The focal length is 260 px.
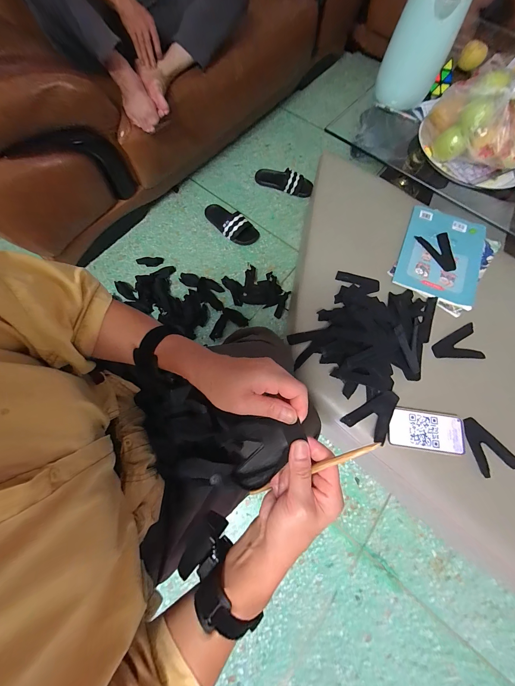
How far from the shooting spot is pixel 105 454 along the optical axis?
304 millimetres

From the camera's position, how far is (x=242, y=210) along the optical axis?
3.498ft

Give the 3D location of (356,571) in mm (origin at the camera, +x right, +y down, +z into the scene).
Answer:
(282, 632, 801)

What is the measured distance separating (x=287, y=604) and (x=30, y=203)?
1319 millimetres

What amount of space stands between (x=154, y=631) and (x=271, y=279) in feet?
2.859

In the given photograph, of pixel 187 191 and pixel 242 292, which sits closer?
pixel 242 292

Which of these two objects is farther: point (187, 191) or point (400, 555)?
point (187, 191)

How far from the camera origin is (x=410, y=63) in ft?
2.054

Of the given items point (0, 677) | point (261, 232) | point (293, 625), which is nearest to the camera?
point (0, 677)

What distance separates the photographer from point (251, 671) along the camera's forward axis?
74.6 centimetres

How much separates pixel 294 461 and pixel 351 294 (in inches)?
16.84

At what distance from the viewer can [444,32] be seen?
0.564 meters

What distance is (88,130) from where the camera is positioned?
2.270 ft

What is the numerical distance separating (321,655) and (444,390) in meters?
0.769

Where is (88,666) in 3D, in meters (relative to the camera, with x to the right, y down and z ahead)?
(-0.128, 0.244, 0.227)

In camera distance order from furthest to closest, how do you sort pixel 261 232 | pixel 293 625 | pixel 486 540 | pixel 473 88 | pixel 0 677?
pixel 261 232 → pixel 293 625 → pixel 486 540 → pixel 473 88 → pixel 0 677

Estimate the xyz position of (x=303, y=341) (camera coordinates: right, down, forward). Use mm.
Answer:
(106, -13, 597)

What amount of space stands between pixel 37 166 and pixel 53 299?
709 mm

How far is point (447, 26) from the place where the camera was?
55.2 cm

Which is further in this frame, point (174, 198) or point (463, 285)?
point (174, 198)

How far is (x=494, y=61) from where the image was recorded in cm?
55.3

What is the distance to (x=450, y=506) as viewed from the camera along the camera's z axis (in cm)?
76.2

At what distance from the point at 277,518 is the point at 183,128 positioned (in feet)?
3.566
